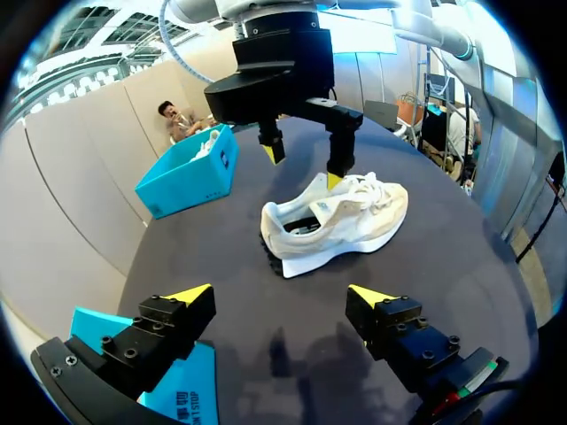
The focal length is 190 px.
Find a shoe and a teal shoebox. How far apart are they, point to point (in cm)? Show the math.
Shoe: pixel (323, 225), depth ≈ 24.9 cm
Teal shoebox: pixel (175, 185), depth ≈ 47.8 cm
Offset across the image ≈ 37.8 cm
Depth offset = 47.8 - 24.9 = 22.9 cm
Distance = √(offset across the image² + depth offset²) = √(37.8² + 22.9²) = 44.2 cm
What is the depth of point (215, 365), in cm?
21.2
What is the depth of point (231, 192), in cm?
54.0
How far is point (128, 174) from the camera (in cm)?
155.5
